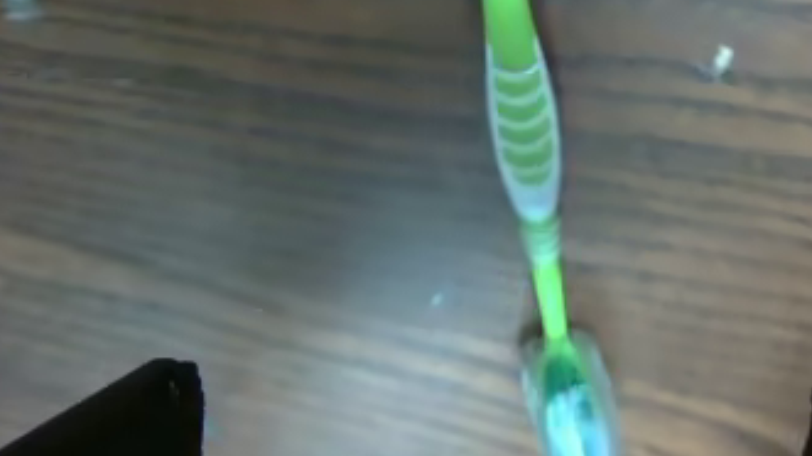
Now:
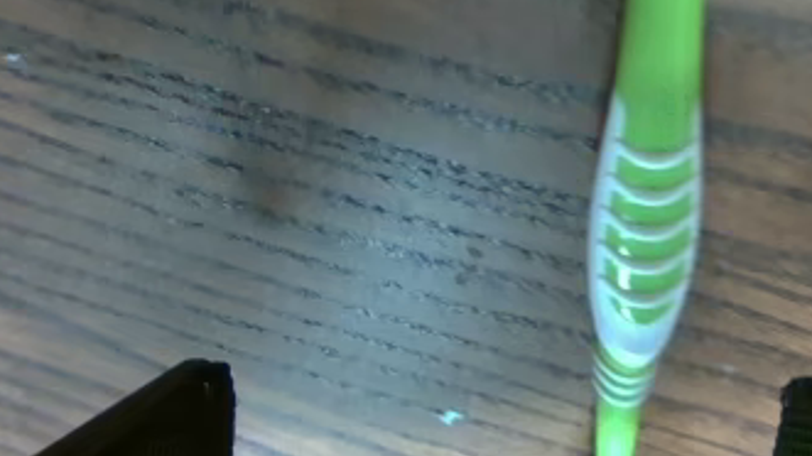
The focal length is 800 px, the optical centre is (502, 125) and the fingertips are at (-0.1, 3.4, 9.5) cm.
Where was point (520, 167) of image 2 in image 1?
[447, 105]
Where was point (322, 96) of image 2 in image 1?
[314, 77]
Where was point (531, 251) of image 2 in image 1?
[466, 165]
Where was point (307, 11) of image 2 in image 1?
[296, 24]
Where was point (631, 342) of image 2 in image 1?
[533, 200]
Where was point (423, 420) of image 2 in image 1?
[419, 307]
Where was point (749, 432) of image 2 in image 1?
[643, 281]
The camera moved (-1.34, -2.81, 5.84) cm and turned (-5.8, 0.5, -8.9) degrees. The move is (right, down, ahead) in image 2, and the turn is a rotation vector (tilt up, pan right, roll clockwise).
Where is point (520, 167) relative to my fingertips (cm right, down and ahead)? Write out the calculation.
Same point in image 1: (447, 105)
Lens distortion: small
With the camera's turn undone = (447, 105) rotated by (5.8, -0.5, 8.9) degrees = (450, 15)
Parallax in y = 15 - 167 = -152 px
Pixels from centre = 15 - 125 = -110 px
Depth = (focal length * move down - pixels from centre * move ahead) / parallax = (800 * (-2.81) - (-110) * 5.84) / (-152) = (-2248 - (-642.4)) / (-152) = -1605.6 / (-152) = 10.6 cm
Right of the camera = (x - centre x) * depth / focal length = (520 - 502) * 10.6 / 800 = 0.2 cm
Down from the camera = (y - centre y) * depth / focal length = (167 - 125) * 10.6 / 800 = 0.6 cm
From the fingertips = (right, down, depth) - fingertips = (0.2, 0.6, 10.6) - (-0.1, 3.4, 9.5) = (0.3, -2.8, 1.1) cm
Between the fingers? no
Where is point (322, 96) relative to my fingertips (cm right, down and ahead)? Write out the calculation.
Same point in image 1: (314, 77)
Lens distortion: small
With the camera's turn undone = (314, 77) rotated by (5.8, -0.5, 8.9) degrees = (320, -35)
Parallax in y = -35 - 96 = -131 px
Pixels from centre = -35 - 125 = -160 px
Depth = (focal length * move down - pixels from centre * move ahead) / parallax = (800 * (-2.81) - (-160) * 5.84) / (-131) = (-2248 - (-934.4)) / (-131) = -1313.6 / (-131) = 10.0 cm
Right of the camera = (x - centre x) * depth / focal length = (322 - 502) * 10.0 / 800 = -2.2 cm
Down from the camera = (y - centre y) * depth / focal length = (96 - 125) * 10.0 / 800 = -0.4 cm
From the fingertips = (right, down, depth) - fingertips = (-2.2, -0.4, 10.0) - (-0.1, 3.4, 9.5) = (-2.1, -3.8, 0.5) cm
Between the fingers? no
